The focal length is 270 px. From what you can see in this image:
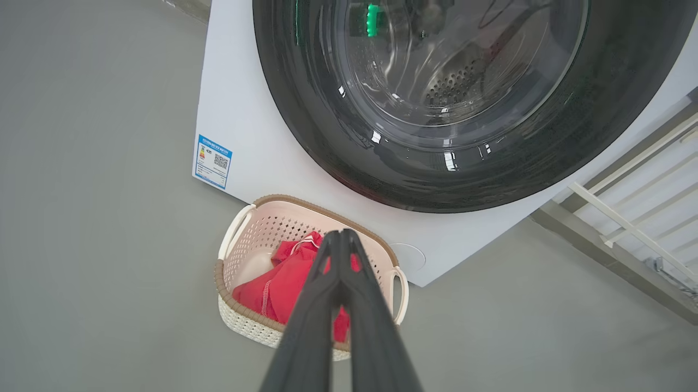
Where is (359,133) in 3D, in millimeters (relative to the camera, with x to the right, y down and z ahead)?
(16, -81, 386)

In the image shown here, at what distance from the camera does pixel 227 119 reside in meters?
0.42

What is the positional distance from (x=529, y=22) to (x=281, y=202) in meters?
0.41

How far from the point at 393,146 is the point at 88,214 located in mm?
491

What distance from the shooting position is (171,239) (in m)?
0.44

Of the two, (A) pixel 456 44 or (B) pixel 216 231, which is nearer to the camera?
(A) pixel 456 44

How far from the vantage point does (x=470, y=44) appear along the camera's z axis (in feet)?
1.04

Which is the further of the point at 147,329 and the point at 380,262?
the point at 380,262

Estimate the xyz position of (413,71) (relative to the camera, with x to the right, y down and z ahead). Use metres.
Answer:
(0.086, -0.156, 0.351)

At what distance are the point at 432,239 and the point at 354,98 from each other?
301mm

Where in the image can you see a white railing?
(630, 227)

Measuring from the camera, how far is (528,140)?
0.34 m

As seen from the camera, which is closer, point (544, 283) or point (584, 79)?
point (584, 79)

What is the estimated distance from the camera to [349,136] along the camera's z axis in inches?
15.12

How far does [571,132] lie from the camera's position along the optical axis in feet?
1.04

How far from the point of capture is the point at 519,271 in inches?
34.12

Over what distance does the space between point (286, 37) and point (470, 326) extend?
0.69 metres

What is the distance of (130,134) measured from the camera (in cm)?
53.7
